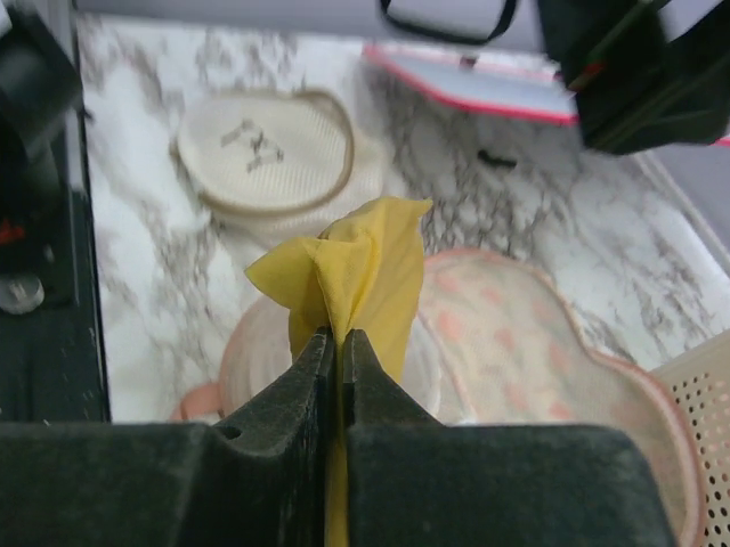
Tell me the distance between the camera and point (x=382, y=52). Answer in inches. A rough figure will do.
23 inches.
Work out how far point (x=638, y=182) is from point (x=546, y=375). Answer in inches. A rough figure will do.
15 inches.
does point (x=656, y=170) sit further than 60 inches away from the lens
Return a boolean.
False
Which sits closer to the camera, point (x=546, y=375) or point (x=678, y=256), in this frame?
Point (x=546, y=375).
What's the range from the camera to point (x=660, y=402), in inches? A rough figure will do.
16 inches.
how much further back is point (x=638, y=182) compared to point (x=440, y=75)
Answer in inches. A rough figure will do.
7 inches.
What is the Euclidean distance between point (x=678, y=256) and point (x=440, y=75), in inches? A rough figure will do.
15 inches.
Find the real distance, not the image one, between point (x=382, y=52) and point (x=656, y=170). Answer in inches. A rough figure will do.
17 inches.
